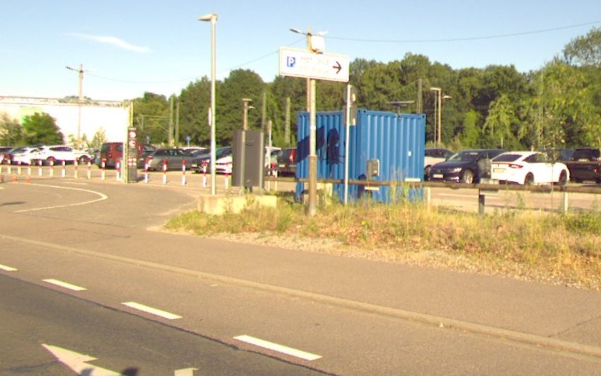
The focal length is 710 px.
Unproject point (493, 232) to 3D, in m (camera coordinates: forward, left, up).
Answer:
(10.11, -2.82, -0.64)

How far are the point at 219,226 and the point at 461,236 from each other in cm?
552

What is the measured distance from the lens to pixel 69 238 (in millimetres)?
13850

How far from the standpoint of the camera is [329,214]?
42.9ft

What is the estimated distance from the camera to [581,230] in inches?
367

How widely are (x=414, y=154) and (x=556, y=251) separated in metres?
8.76

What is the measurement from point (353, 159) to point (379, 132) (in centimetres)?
92

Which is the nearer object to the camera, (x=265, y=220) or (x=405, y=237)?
(x=405, y=237)

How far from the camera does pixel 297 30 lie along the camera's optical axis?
40959 mm

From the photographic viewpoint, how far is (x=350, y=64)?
13854 mm

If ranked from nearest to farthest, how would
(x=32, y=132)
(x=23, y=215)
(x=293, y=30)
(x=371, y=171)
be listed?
(x=371, y=171)
(x=23, y=215)
(x=293, y=30)
(x=32, y=132)

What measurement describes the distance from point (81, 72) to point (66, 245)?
55.1 m

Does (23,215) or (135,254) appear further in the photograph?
(23,215)

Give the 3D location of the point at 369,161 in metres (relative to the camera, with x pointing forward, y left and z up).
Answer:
(16.42, -1.64, 0.59)

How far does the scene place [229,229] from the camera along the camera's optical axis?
13.7 meters

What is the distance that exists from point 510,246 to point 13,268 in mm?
6516

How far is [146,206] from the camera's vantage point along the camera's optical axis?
20225 mm

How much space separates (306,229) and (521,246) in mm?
4226

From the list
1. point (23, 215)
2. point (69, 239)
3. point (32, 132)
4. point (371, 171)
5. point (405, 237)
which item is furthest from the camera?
point (32, 132)

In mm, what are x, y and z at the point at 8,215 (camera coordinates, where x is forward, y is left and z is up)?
(19103, 7101, -617)

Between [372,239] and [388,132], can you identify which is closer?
[372,239]

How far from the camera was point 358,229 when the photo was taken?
12.1m

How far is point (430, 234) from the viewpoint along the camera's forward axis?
10.9 metres
